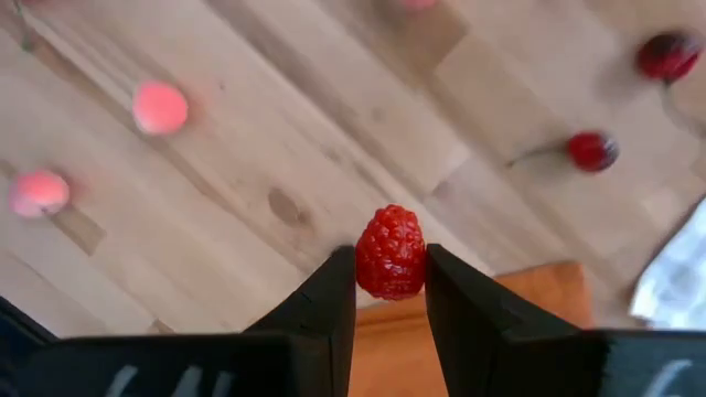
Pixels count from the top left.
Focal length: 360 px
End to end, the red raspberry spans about 1.1 in.
